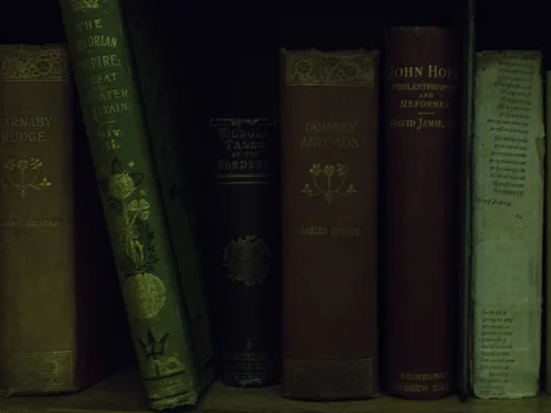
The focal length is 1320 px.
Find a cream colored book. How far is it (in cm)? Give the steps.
Position in the image: (506, 223)
Endpoints: (504, 397), (509, 52)
Size in the image = sqrt((509 - 504)**2 + (397 - 52)**2) = 345 px
Actual size ~ 21.2 cm
Distance = focal length * actual size / size in the image = 1320 * 21.2 / 345 = 81.1 cm
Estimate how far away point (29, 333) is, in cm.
81.7
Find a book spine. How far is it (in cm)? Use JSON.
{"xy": [468, 208], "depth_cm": 80.4}
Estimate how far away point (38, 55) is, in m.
0.818
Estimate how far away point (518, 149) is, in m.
0.811
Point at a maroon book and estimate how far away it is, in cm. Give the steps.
Position in the image: (422, 207)
Endpoints: (418, 397), (422, 27)
Size in the image = sqrt((422 - 418)**2 + (397 - 27)**2) = 370 px
Actual size ~ 22.8 cm
Distance = focal length * actual size / size in the image = 1320 * 22.8 / 370 = 81.3 cm
